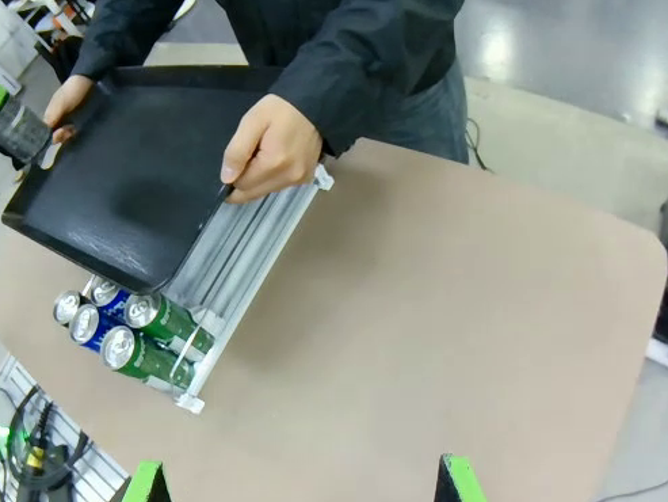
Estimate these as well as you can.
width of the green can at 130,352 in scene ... 4.5 centimetres
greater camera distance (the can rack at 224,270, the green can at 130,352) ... the can rack
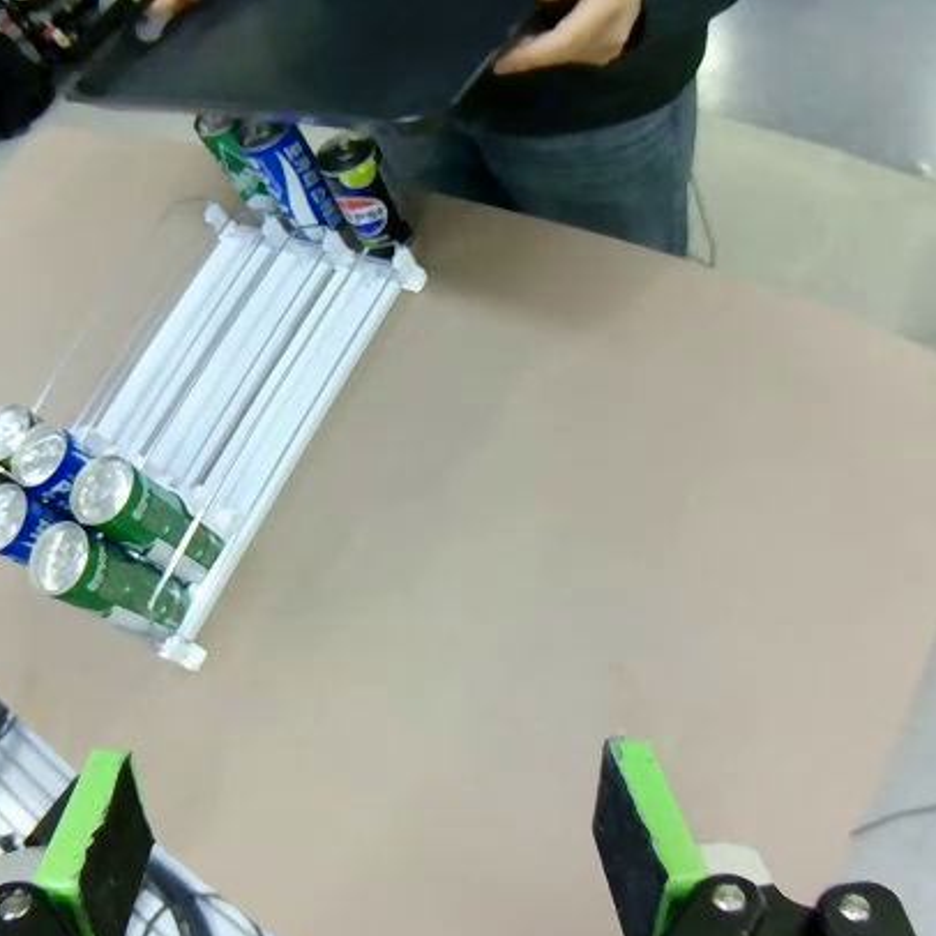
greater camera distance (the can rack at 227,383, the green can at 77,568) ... the can rack
